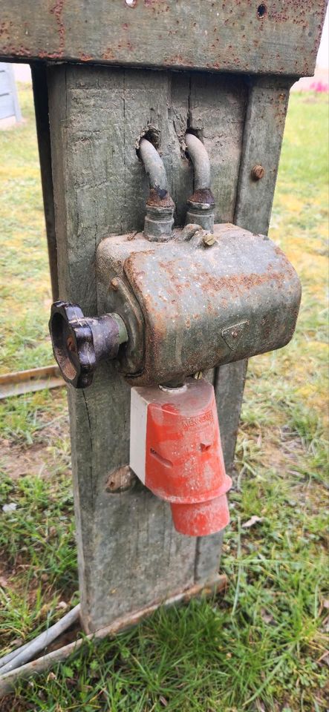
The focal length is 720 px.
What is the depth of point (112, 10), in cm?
55.8
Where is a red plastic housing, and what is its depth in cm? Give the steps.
Pixel: (184, 455)
Edge pixels: (168, 389), (203, 535)
Apparent size = √((203 - 168)² + (535 - 389)²) = 150 px
Actual size ≈ 14.4 cm
Distance from the camera = focal length · actual size / apparent size = 720 · 14.4 / 150 = 69.1 cm
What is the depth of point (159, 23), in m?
0.578
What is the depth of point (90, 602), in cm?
88.7
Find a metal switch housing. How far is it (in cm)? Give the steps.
Pixel: (196, 299)
Edge pixels: (98, 308), (300, 291)
Apparent size = √((300 - 98)² + (308 - 291)²) = 203 px
Actual size ≈ 17.2 cm
Distance from the camera = focal length · actual size / apparent size = 720 · 17.2 / 203 = 61.0 cm
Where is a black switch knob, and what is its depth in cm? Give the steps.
Pixel: (83, 341)
Edge pixels: (79, 307), (83, 387)
Apparent size = √((83 - 79)² + (387 - 307)²) = 80 px
Actual size ≈ 6.6 cm
Distance from the camera = focal length · actual size / apparent size = 720 · 6.6 / 80 = 59.4 cm
